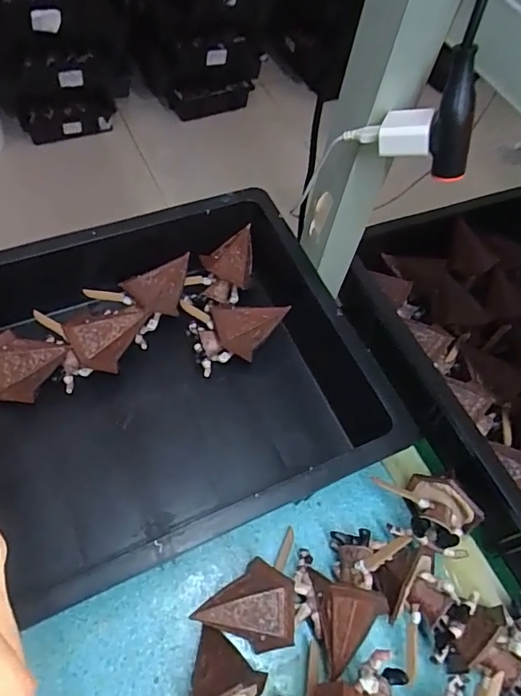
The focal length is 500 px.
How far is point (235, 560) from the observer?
1.431 feet

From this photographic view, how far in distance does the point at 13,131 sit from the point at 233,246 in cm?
144.8

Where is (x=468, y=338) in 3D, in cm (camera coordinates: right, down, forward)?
(23.6, -1.1, 56.2)

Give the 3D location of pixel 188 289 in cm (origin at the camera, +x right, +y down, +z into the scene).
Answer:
(-7.9, -6.4, 54.3)

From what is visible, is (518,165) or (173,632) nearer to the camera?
(173,632)

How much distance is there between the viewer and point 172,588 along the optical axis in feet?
1.38

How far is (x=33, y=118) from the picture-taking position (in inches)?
62.29

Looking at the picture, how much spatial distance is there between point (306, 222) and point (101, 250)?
20.2 cm

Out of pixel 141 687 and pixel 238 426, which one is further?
pixel 238 426

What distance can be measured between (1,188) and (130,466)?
1.63 metres

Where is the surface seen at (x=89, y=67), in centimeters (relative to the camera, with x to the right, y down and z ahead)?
(-53.5, -87.8, 155.2)

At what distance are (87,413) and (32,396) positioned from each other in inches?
2.03

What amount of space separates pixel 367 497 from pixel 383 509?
0.02 meters

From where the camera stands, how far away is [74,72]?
55.84 inches

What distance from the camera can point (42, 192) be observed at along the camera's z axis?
5.660 feet

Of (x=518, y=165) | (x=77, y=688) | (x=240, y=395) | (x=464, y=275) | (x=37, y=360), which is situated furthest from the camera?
(x=518, y=165)

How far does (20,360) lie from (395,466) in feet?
1.21

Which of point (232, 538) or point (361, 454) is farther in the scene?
point (232, 538)

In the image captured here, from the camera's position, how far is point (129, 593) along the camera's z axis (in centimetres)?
41.3

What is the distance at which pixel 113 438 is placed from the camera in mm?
467

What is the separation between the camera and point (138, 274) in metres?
0.51

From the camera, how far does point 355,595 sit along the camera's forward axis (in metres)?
0.37

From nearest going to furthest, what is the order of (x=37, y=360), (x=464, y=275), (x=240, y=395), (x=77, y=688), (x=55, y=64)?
1. (x=77, y=688)
2. (x=37, y=360)
3. (x=240, y=395)
4. (x=464, y=275)
5. (x=55, y=64)
